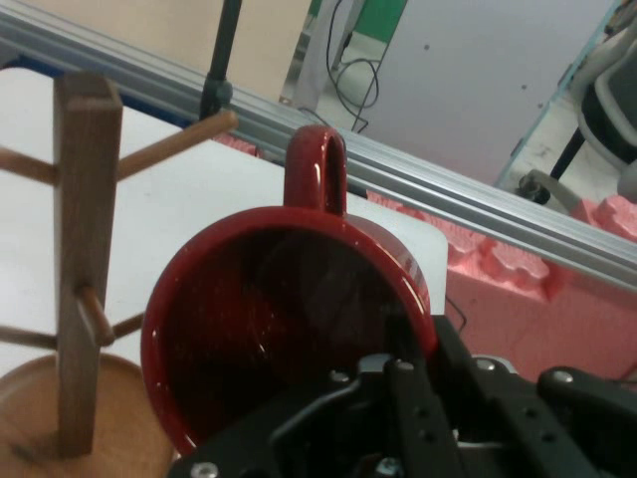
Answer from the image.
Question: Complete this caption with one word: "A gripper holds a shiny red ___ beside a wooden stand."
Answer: Mug

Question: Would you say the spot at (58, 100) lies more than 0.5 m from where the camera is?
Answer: Nope.

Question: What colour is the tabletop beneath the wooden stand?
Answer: The tabletop is white.

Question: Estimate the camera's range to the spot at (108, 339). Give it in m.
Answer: 0.264

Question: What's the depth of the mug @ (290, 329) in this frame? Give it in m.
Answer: 0.237

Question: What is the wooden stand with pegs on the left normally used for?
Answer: It is normally used for hanging cups by their handles.

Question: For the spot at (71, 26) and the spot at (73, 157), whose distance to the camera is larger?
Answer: spot at (71, 26)

